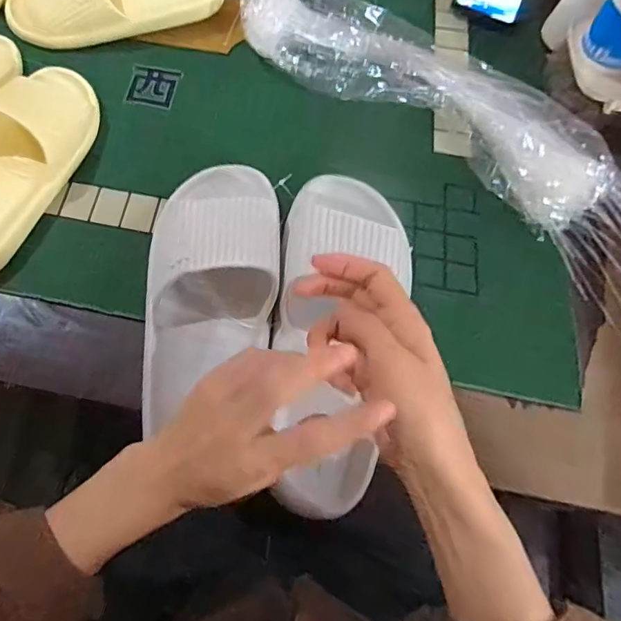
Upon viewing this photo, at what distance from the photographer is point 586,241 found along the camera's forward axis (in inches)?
19.63

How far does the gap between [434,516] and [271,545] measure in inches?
9.80

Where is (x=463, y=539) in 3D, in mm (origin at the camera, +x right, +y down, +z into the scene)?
(78, 119, 310)

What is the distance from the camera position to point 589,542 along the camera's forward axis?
1160mm

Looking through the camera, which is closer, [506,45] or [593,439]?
[593,439]

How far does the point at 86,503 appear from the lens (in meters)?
0.324

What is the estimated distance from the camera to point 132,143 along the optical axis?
47.2 centimetres

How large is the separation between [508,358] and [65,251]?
1.329ft

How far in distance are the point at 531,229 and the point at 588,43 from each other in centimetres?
19.4

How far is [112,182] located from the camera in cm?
45.6

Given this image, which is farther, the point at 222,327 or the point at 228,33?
the point at 228,33

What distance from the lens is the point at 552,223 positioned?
0.495m

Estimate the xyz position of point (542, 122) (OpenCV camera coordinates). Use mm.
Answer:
(211, -179, 486)

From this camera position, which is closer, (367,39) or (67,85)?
(67,85)

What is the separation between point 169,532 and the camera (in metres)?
0.461

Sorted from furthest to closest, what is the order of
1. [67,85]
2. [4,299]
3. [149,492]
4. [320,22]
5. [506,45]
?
[506,45] → [320,22] → [67,85] → [4,299] → [149,492]

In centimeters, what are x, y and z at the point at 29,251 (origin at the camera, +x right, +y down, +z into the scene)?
(-26.3, -5.5, 42.1)

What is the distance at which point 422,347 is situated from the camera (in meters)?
0.311

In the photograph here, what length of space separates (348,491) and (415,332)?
151mm

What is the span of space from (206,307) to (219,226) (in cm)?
6.9

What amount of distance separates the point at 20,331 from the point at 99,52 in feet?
1.120

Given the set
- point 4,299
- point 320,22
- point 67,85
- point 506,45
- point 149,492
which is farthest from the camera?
point 506,45

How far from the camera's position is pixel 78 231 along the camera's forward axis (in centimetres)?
43.3
